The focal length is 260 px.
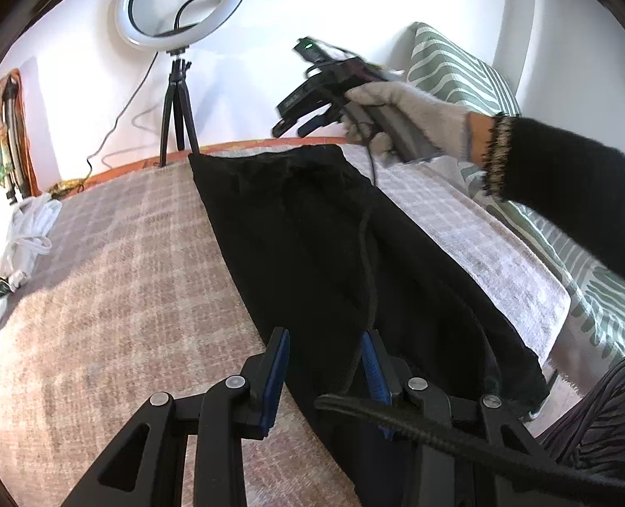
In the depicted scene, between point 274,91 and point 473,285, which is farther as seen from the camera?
point 274,91

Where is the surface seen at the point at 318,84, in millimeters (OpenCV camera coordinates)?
(4, -179, 229)

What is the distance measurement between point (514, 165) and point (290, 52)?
490 mm

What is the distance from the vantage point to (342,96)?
0.238 meters

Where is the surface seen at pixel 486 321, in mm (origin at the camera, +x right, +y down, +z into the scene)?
(171, 66, 205)

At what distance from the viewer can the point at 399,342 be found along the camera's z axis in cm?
18.5

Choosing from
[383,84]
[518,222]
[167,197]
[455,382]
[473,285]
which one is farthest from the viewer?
[518,222]

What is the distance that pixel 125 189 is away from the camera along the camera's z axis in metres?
0.324

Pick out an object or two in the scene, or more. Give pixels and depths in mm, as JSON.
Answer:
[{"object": "plaid blanket", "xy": [110, 270], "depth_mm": 204}, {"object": "black garment", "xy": [319, 237], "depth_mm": 267}]

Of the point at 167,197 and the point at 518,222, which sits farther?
the point at 518,222

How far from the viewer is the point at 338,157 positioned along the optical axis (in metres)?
0.443

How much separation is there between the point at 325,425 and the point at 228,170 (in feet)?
1.157

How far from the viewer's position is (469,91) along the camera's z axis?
0.459 meters

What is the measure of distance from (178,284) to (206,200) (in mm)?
129

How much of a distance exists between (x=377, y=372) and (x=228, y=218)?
23.5 centimetres

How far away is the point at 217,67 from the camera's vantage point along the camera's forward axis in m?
0.384

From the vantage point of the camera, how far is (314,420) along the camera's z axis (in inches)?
5.34

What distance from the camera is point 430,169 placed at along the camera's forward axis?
51.8cm
